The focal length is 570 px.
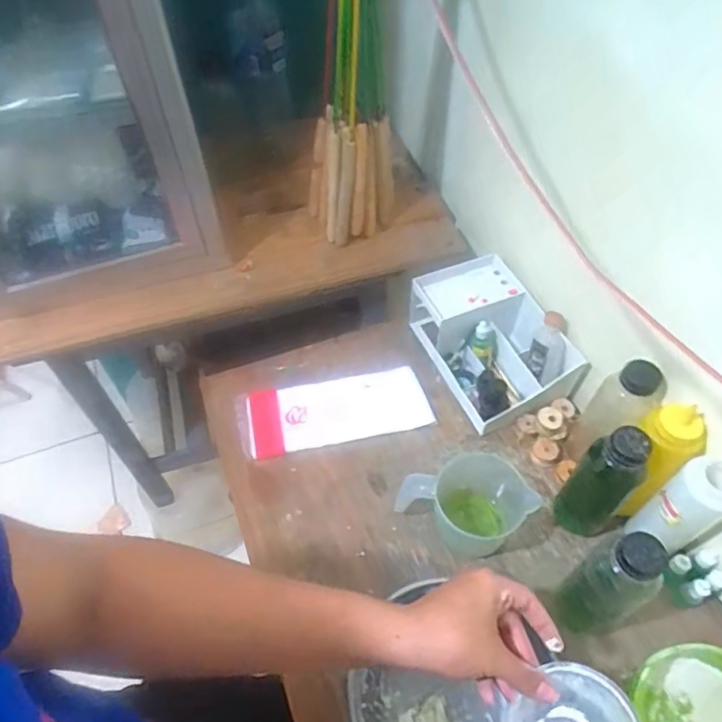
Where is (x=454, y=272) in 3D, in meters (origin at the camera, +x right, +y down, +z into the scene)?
(0.141, -0.134, 0.858)

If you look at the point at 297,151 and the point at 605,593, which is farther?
the point at 297,151

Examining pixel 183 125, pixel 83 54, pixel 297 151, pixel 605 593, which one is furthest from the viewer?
pixel 297 151

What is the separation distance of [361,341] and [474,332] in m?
0.18

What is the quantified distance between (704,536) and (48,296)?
0.88 meters

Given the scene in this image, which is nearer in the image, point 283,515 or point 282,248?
point 283,515

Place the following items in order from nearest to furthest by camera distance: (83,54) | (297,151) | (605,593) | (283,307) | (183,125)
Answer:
(605,593) → (83,54) → (183,125) → (283,307) → (297,151)

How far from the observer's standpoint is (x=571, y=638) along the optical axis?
2.011 feet

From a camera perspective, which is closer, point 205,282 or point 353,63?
point 353,63

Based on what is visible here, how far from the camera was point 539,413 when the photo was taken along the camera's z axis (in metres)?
0.76

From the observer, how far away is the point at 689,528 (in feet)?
1.99

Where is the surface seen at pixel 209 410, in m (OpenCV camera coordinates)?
(-0.223, 0.073, 0.839)

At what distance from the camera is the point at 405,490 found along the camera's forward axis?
663mm

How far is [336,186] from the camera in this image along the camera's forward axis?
85.3cm

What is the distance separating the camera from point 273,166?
1011mm

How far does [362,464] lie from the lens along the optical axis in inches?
29.98

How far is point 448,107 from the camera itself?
931 mm

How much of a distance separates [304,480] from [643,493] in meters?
0.41

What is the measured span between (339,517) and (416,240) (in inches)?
17.97

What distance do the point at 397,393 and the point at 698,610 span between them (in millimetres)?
447

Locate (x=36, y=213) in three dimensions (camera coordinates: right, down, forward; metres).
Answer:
(-0.466, -0.211, 0.814)

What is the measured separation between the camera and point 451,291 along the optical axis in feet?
2.81

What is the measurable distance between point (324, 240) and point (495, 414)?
379mm
